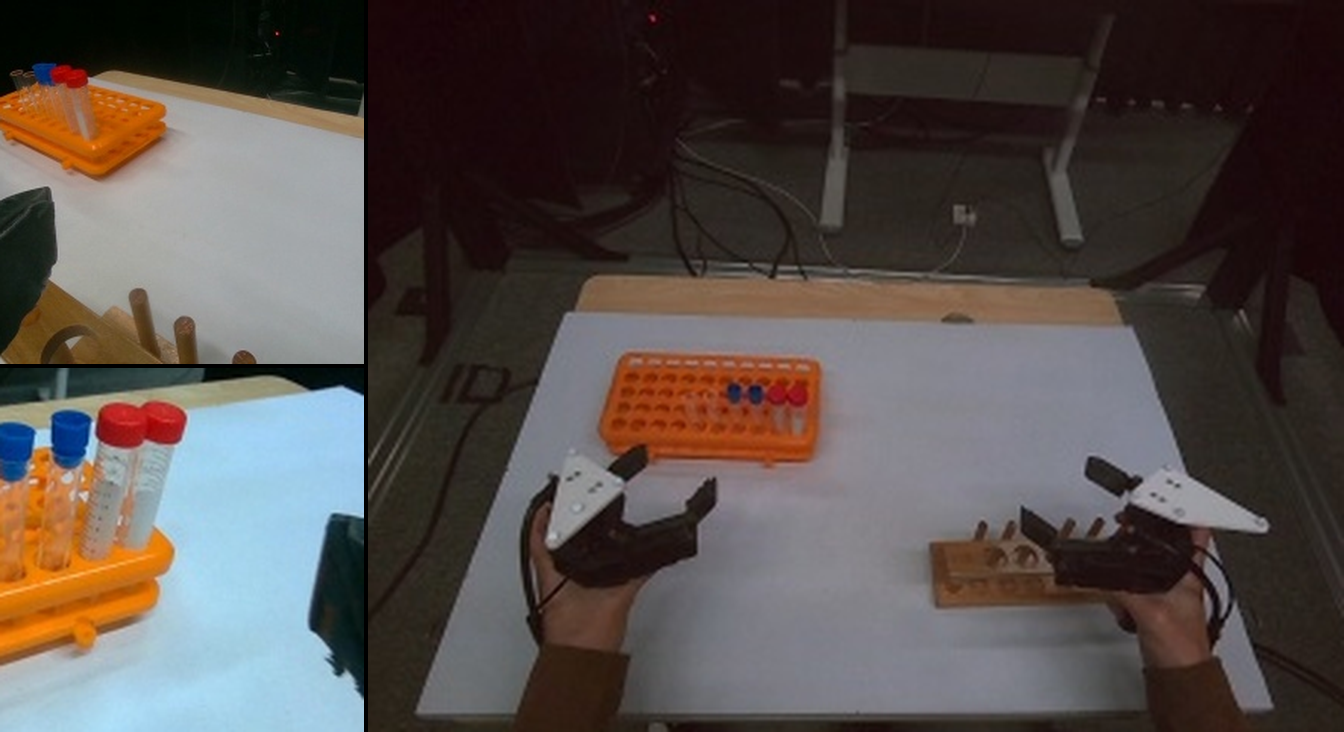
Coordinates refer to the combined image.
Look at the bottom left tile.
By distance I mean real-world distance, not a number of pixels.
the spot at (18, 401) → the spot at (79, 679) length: 186.3 centimetres
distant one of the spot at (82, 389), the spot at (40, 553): The spot at (82, 389)
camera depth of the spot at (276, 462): 49.6 centimetres
